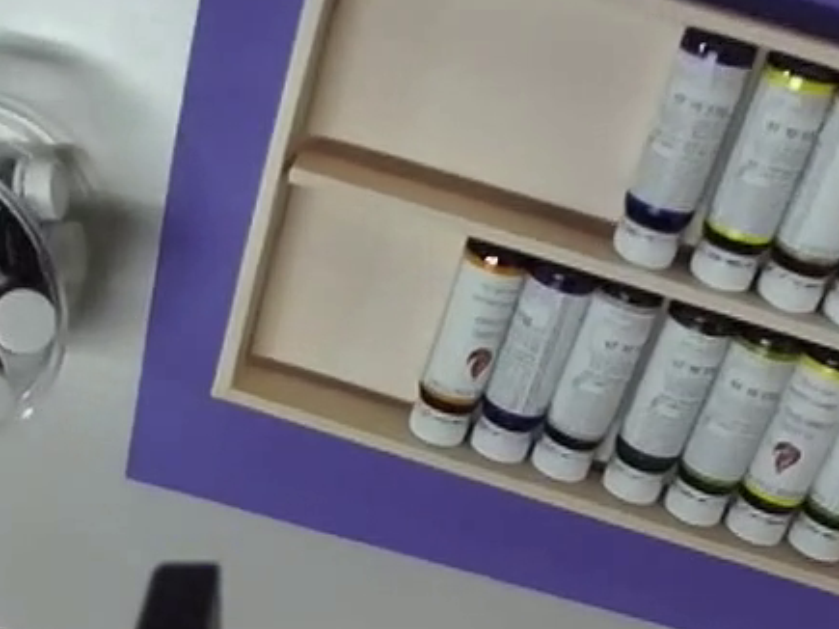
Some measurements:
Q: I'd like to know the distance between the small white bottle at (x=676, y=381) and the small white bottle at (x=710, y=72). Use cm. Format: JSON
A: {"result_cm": 10.9}
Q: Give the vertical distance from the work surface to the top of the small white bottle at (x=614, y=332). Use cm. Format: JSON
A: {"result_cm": 2.9}
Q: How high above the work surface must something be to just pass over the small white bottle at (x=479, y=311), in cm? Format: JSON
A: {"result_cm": 2.9}
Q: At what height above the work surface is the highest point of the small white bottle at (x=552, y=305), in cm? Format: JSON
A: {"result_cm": 2.9}
